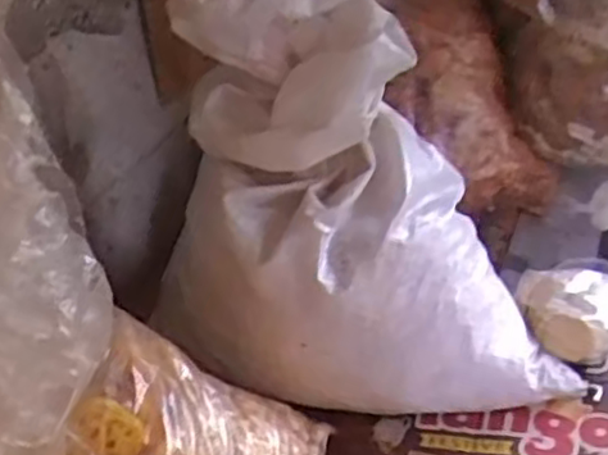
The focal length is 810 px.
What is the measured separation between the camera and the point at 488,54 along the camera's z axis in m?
1.147

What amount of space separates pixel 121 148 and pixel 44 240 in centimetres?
59.4

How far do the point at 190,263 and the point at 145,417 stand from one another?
308 mm

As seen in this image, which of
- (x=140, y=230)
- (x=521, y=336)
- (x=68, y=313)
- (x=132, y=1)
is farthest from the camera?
(x=140, y=230)

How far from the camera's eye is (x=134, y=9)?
0.991 metres

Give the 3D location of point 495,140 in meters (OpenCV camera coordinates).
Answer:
(0.277, -0.126, 1.161)

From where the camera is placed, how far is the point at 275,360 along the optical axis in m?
0.789

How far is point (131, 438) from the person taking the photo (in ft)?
1.873

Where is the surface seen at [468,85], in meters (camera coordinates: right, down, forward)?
(0.234, -0.202, 1.147)

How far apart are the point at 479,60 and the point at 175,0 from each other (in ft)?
1.697

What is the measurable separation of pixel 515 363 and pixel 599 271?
20.8cm

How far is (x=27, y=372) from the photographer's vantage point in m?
0.459

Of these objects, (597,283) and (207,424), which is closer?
(207,424)

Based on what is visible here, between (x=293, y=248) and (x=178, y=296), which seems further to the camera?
(x=178, y=296)

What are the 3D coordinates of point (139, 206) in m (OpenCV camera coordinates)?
(-0.213, -0.026, 1.069)

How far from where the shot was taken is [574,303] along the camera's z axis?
2.910ft

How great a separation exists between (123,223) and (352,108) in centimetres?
38.2

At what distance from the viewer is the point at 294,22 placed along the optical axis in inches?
32.15

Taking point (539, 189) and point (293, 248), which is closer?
point (293, 248)

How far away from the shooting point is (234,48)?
80.6 cm

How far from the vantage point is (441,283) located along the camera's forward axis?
2.657ft

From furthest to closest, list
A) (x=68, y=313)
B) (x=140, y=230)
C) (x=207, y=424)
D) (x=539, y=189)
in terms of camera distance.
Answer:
(x=539, y=189), (x=140, y=230), (x=207, y=424), (x=68, y=313)

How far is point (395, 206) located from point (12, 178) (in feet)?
1.355
